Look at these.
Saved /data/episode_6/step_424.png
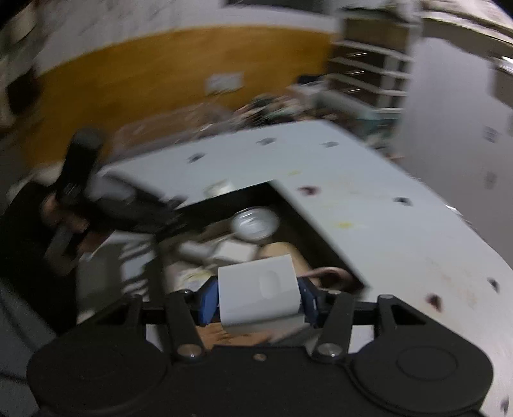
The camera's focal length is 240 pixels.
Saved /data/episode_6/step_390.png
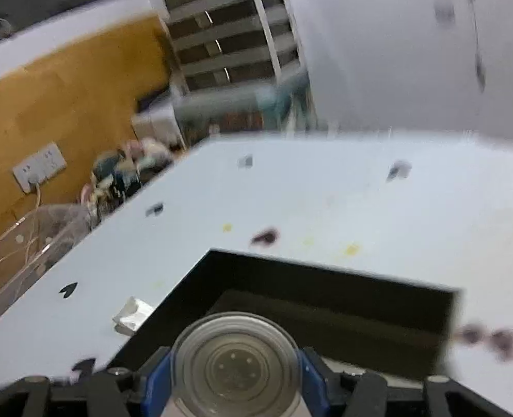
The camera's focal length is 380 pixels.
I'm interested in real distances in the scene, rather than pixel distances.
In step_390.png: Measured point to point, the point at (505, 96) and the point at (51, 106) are 52.0 inches apart.
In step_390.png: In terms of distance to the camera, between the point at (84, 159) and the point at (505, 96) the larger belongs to the point at (84, 159).
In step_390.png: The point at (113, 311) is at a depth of 15.2 inches.
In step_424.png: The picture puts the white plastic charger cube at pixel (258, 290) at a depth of 4.8 inches.
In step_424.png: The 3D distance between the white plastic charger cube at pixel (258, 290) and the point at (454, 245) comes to 16.1 inches.
